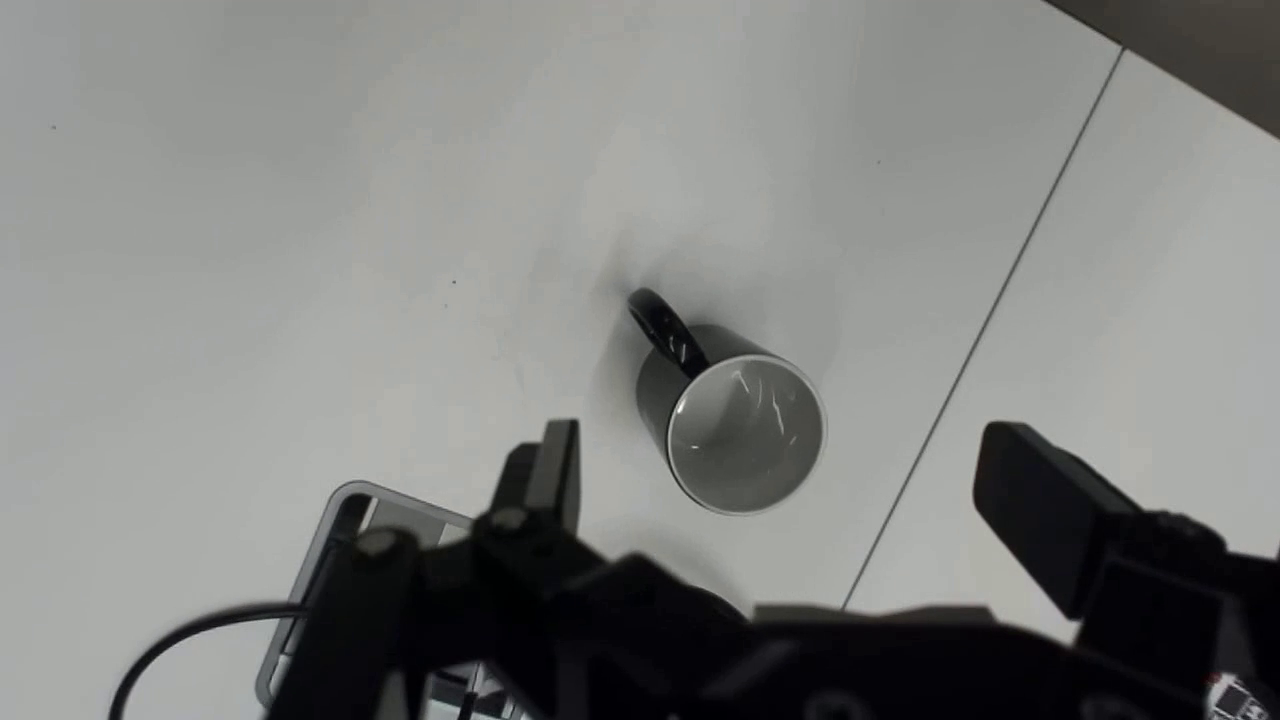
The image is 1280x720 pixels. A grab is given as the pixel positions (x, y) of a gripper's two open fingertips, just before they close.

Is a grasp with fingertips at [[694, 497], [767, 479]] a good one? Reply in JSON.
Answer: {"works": false, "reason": "finger_hits_object"}

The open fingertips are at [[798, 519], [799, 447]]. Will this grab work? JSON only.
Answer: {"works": false, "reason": "finger_hits_object"}

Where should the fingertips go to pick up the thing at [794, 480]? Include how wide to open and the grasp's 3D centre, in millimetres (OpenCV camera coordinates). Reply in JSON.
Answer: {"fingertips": [[664, 481], [742, 334]], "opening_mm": 90, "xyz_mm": [33, 25, 393]}

